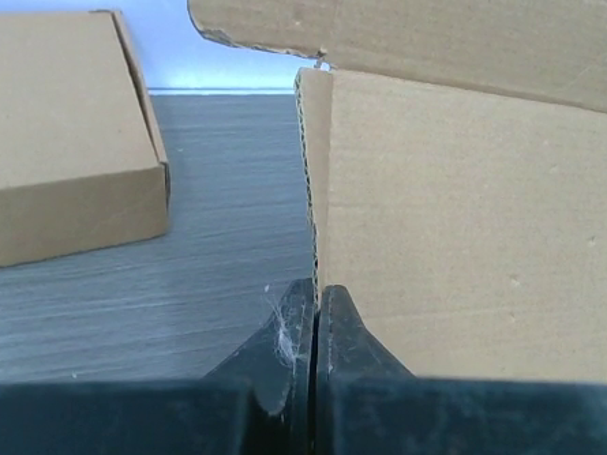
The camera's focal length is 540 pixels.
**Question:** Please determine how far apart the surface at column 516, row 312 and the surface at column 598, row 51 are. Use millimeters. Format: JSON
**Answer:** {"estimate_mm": 111}

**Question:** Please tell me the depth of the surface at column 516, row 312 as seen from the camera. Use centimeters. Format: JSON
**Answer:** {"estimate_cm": 21.8}

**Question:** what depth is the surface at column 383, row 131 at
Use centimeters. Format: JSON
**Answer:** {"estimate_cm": 19.4}

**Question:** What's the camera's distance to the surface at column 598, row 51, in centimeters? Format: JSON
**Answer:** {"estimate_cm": 21.0}

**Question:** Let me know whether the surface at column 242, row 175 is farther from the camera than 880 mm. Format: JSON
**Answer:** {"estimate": false}

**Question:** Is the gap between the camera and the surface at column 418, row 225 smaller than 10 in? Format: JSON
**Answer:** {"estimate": true}

